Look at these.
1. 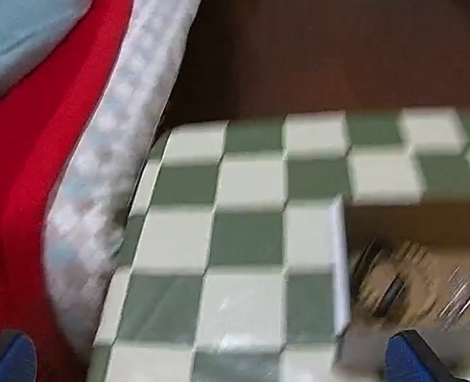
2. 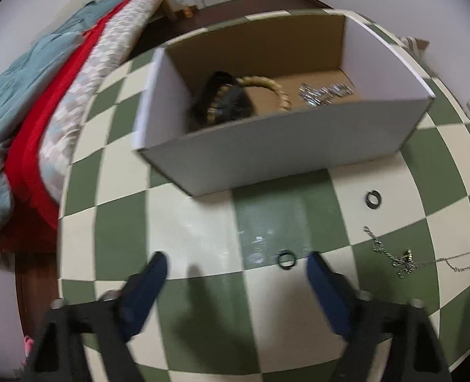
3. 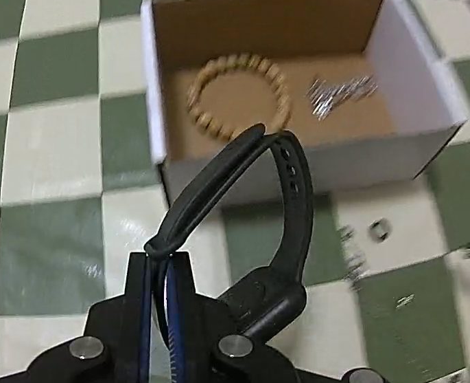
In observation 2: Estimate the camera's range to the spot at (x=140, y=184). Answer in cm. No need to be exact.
roughly 18 centimetres

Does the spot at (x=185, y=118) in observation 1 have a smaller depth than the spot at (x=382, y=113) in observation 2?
no

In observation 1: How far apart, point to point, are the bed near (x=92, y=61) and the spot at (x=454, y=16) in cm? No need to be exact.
roughly 173 centimetres

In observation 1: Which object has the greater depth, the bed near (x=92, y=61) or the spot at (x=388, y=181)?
the bed near (x=92, y=61)

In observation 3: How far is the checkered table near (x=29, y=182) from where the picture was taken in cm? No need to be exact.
roughly 27 centimetres

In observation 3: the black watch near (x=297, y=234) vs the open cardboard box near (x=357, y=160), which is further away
the open cardboard box

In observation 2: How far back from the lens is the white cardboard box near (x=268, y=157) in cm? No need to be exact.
roughly 12 centimetres

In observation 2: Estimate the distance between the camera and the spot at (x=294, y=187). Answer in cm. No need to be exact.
roughly 14 centimetres

